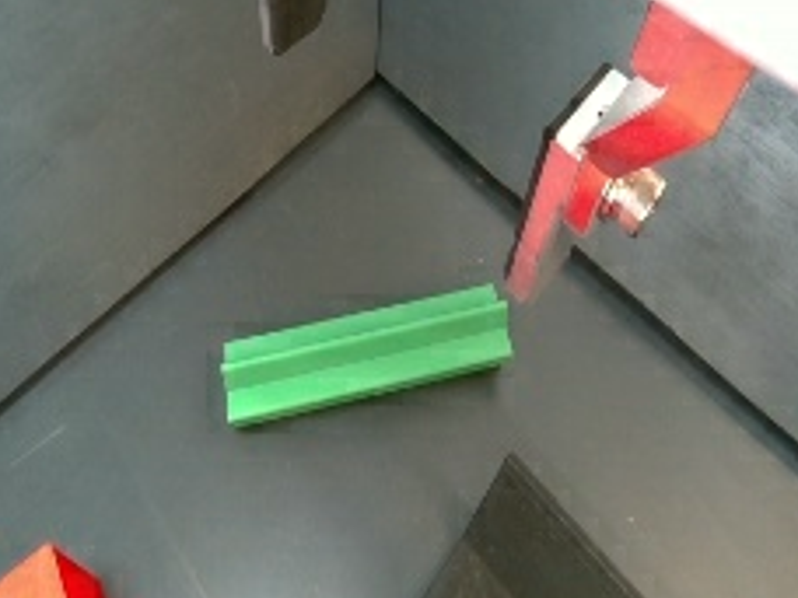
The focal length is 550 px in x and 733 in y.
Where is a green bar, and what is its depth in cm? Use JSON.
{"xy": [421, 340], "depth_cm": 29.0}
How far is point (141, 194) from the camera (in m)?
0.326
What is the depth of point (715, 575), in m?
0.260
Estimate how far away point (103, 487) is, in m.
0.281
